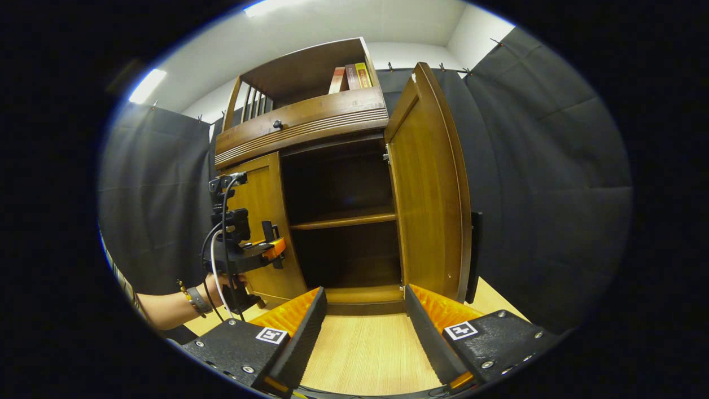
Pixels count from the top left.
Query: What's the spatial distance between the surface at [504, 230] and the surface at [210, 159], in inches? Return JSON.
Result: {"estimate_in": 88.8}
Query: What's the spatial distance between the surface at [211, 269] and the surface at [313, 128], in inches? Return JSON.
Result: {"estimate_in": 17.6}
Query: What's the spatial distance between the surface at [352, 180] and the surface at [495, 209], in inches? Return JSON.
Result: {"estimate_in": 33.7}
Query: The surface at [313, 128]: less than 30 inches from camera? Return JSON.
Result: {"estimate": true}
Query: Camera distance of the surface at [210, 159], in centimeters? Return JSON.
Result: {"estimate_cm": 114.9}
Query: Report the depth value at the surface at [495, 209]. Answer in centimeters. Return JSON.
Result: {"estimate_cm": 82.9}
